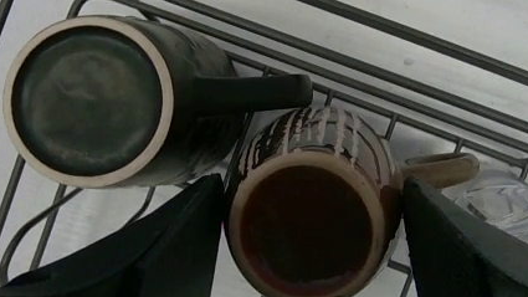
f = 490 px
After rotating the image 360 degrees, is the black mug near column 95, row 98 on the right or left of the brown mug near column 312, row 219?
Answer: Left
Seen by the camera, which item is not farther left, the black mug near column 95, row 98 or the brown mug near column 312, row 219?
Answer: The brown mug
